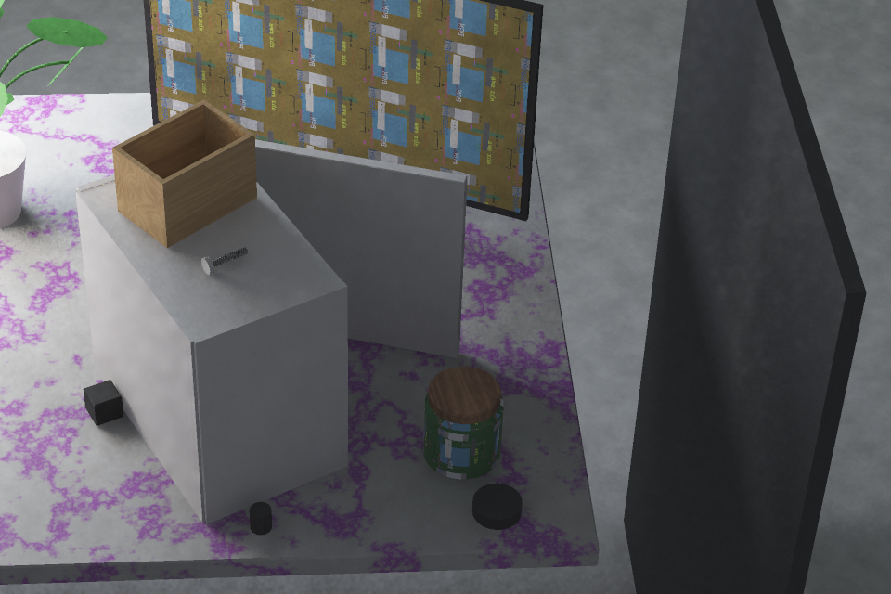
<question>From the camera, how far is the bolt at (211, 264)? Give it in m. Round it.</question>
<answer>2.3</answer>
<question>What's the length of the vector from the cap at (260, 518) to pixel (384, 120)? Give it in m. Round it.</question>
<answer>0.6</answer>
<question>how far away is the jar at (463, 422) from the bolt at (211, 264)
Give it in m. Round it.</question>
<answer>0.3</answer>
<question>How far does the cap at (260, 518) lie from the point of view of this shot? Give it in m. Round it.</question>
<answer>2.3</answer>
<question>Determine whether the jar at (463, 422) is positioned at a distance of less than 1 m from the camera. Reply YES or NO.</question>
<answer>NO</answer>
